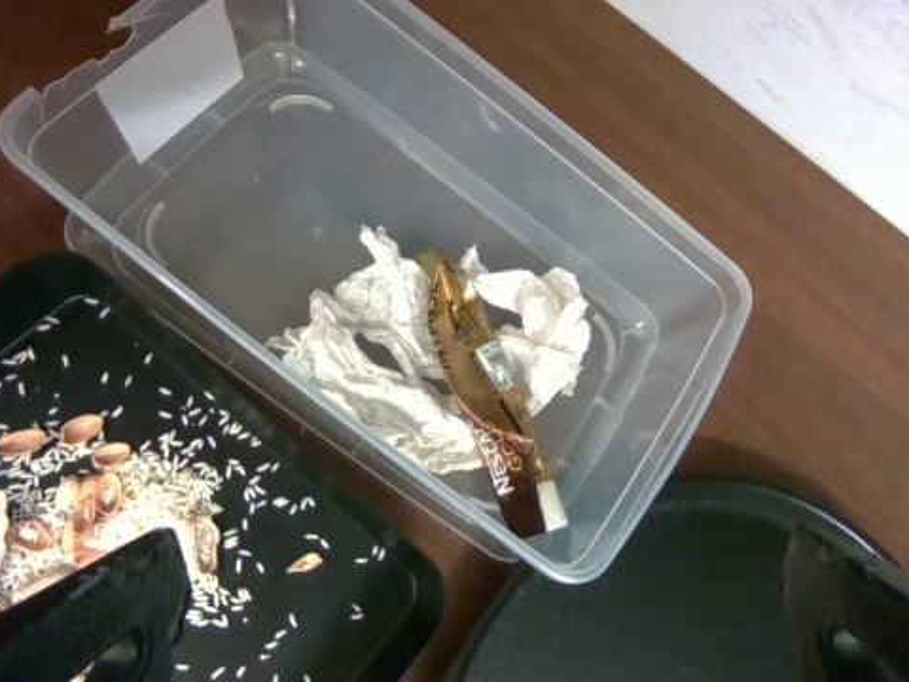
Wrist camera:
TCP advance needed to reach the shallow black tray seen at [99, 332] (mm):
228
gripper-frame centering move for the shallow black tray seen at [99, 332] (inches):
left: 8.3, down: 2.7
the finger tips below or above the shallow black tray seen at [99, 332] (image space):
below
